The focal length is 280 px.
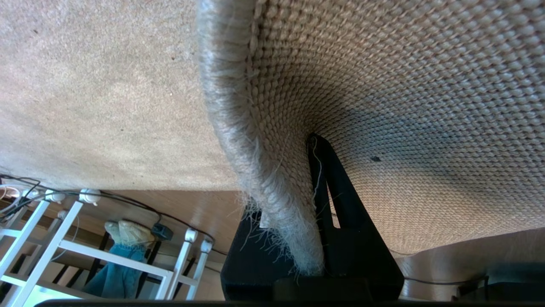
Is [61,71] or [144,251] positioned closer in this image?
[61,71]

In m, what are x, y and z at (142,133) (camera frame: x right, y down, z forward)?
(-0.192, -0.037, 0.398)

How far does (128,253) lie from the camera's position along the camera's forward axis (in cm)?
115.7

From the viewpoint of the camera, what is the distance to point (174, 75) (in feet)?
0.889

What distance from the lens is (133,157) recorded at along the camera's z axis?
495 millimetres

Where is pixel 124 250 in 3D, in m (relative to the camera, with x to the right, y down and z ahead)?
(-0.645, 0.396, 1.172)

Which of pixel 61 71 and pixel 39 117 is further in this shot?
pixel 39 117

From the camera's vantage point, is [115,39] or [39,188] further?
[39,188]

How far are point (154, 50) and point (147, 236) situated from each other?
110.8 centimetres

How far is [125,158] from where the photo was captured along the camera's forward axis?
50.6 centimetres

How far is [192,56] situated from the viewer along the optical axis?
0.797ft

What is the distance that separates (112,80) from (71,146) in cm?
29.6

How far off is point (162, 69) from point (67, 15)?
0.083m

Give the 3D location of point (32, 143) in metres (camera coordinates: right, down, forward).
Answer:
(-0.480, -0.030, 0.537)

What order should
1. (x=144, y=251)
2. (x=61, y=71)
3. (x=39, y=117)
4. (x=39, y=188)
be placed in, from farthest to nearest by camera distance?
(x=144, y=251)
(x=39, y=188)
(x=39, y=117)
(x=61, y=71)

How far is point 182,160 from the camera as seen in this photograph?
460 millimetres

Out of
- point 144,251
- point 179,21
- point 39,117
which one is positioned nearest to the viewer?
point 179,21

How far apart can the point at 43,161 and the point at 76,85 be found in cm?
45.0

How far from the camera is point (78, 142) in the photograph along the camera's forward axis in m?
0.483

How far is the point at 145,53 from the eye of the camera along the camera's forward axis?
0.252 meters

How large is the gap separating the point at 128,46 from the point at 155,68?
30 millimetres

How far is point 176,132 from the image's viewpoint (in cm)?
37.7

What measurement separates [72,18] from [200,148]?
0.699 ft
